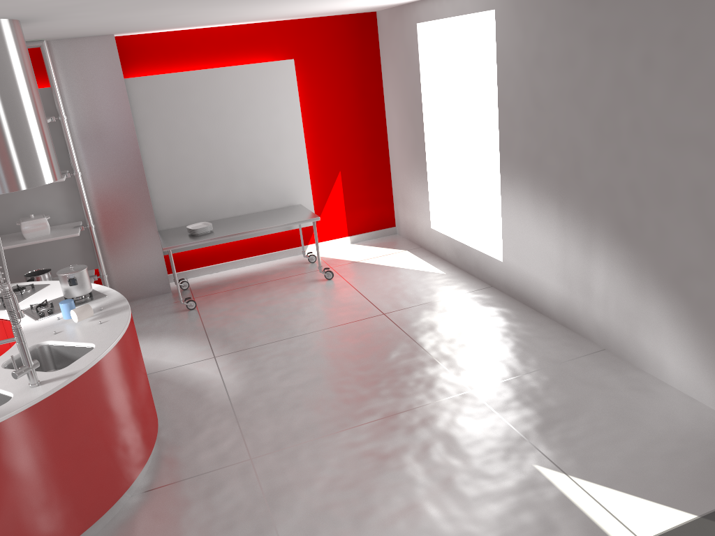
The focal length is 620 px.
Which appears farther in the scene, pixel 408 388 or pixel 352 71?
pixel 352 71

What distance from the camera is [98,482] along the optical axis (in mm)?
3179

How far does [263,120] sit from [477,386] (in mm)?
3777

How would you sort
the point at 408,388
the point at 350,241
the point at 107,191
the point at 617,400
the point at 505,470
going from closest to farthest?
the point at 505,470 < the point at 617,400 < the point at 408,388 < the point at 107,191 < the point at 350,241

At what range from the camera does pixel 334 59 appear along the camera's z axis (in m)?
6.91

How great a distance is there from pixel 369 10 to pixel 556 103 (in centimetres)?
297

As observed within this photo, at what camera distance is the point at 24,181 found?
3680mm

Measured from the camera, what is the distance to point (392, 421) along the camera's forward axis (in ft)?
12.8

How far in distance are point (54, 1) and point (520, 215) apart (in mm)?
3623

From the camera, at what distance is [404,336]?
5014 millimetres

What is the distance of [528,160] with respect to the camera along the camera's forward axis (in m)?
4.85

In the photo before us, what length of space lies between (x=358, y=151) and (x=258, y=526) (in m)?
4.98

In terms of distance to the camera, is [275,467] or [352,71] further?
[352,71]

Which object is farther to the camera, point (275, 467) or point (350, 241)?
point (350, 241)

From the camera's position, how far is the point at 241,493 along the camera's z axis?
3.41 m

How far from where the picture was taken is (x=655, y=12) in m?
3.44

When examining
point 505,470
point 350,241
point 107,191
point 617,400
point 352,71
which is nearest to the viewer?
point 505,470

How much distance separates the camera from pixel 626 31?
366 centimetres

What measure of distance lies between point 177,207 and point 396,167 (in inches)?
101

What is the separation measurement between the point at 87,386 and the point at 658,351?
11.2 feet

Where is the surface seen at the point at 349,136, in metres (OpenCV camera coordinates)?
(-0.09, -1.53, 7.22)

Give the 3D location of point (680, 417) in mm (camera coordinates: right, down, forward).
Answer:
(1890, 873, 3625)

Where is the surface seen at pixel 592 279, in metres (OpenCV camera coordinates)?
(1.68, 0.08, 4.44)
